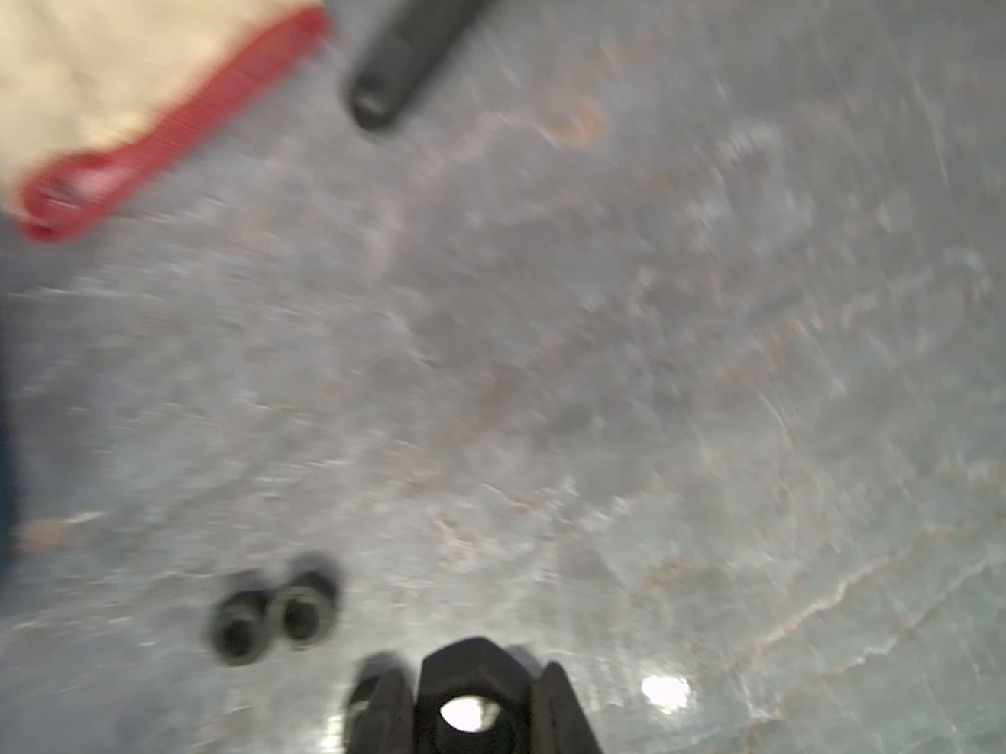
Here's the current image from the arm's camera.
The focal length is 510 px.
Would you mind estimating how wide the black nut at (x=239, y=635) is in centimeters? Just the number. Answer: 2.0
